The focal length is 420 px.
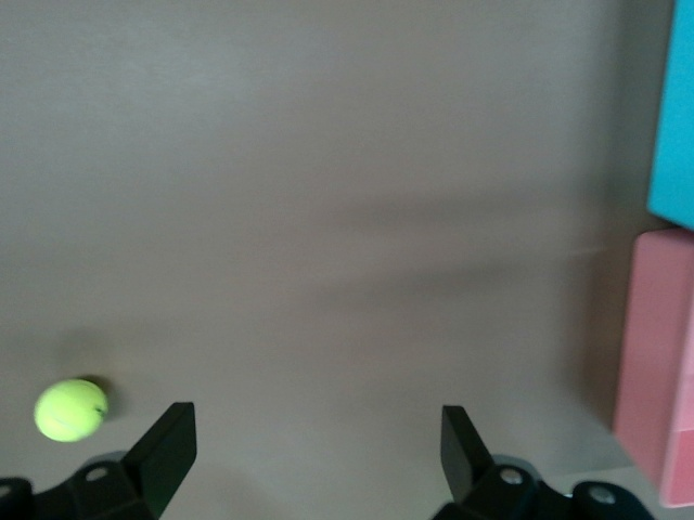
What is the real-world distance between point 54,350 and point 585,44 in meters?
0.650

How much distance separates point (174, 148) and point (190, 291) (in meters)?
0.152

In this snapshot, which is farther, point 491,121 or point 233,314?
point 233,314

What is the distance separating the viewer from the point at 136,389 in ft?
1.612

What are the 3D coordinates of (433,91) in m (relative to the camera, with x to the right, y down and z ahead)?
(0.083, -0.169, 0.415)

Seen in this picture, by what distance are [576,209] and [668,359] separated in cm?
19.8

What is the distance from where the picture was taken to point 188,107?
15.85 inches

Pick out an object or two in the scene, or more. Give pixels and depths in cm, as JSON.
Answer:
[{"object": "ball", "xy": [72, 411], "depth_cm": 43.3}, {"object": "pink-red bin", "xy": [657, 358], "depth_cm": 48.2}, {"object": "blue bin", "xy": [672, 119], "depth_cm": 42.9}]

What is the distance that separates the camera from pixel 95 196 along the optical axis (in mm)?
421

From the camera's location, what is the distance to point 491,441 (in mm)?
556

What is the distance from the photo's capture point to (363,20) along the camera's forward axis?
1.283 feet

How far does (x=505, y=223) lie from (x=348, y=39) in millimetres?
252

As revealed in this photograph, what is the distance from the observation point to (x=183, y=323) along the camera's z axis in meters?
0.470

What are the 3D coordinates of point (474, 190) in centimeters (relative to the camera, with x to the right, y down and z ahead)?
(13.3, -7.7, 44.9)

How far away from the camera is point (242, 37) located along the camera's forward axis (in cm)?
38.8

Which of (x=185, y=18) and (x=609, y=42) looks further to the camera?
(x=609, y=42)

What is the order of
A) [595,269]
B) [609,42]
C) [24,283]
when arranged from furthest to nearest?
1. [595,269]
2. [24,283]
3. [609,42]

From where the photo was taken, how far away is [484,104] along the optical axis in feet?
1.387
